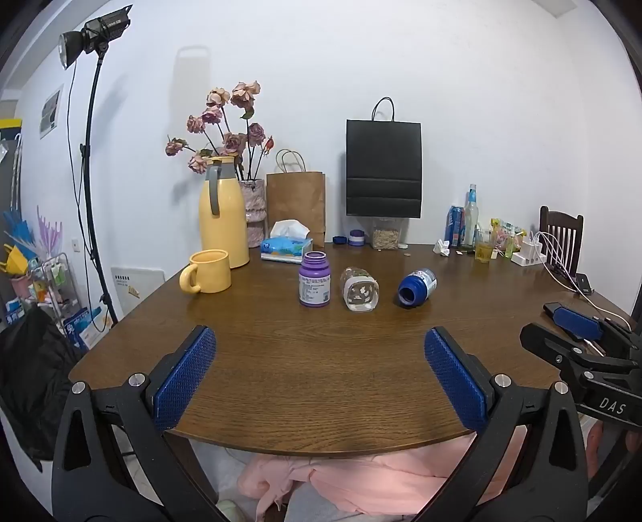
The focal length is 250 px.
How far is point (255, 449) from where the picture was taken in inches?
7.50

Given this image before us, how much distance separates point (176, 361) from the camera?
74 mm

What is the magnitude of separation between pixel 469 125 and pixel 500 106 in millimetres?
233

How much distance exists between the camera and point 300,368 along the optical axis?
1.031 ft

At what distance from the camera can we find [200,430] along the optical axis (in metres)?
0.199

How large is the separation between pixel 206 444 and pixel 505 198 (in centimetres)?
126.0

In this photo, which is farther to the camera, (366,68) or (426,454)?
(366,68)

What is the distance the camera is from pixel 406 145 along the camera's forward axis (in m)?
0.701

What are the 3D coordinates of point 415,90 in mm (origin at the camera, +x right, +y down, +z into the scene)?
(375, -637, 743)

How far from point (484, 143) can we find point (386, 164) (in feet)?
1.706

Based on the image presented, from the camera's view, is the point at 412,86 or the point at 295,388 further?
the point at 412,86

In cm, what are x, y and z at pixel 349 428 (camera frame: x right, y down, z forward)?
(3.4, 18.6, 22.0)

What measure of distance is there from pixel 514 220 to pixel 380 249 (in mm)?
723

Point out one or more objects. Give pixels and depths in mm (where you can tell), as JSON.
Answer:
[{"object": "brown wooden table", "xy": [321, 382], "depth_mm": 291}, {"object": "clear glass cup", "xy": [360, 289]}, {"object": "purple bottle", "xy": [314, 284], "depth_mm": 457}, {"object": "blue bottle", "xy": [416, 287], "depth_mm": 447}, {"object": "yellow mug", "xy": [208, 272], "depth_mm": 500}]

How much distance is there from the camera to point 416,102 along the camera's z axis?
0.760 metres

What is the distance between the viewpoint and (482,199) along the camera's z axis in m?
0.869

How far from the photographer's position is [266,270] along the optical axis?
25.70 inches

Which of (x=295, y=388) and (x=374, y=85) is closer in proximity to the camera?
(x=295, y=388)
